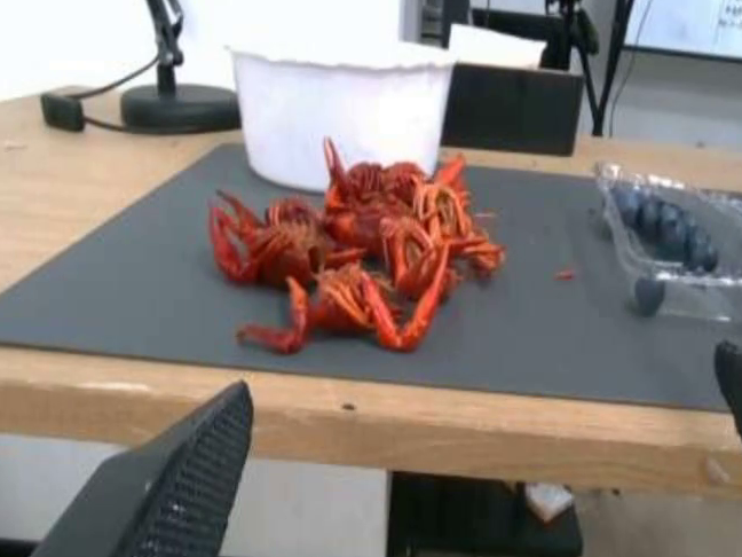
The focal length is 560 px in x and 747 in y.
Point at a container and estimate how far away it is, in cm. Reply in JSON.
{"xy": [375, 95], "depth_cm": 46.9}
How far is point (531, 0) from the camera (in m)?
2.486
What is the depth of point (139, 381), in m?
0.261
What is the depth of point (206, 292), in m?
0.333
